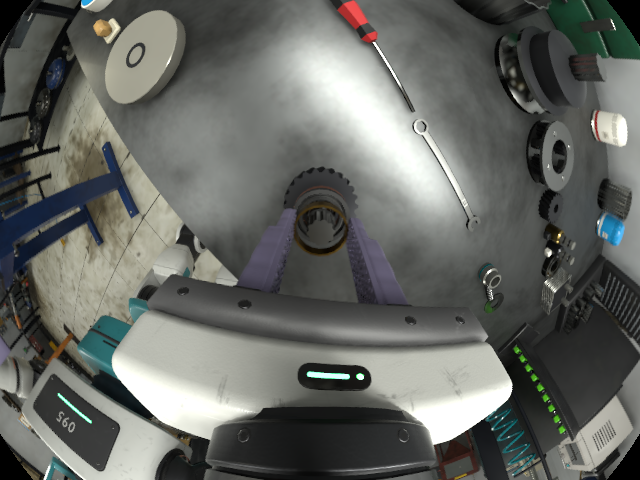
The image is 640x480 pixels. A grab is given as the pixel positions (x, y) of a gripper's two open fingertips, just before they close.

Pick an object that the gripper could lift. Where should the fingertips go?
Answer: [[476, 283], [496, 260]]

